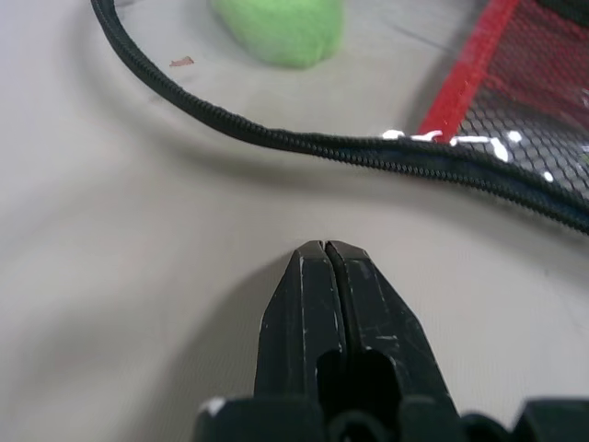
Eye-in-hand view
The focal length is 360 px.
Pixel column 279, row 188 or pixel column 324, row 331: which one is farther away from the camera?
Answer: pixel column 279, row 188
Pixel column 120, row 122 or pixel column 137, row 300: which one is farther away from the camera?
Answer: pixel column 120, row 122
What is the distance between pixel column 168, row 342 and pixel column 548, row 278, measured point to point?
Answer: 108 millimetres
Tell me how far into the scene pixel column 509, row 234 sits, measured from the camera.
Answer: 105 millimetres
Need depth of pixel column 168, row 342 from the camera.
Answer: 89 millimetres
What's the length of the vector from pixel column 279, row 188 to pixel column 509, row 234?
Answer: 69 millimetres
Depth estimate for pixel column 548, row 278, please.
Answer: 105 millimetres
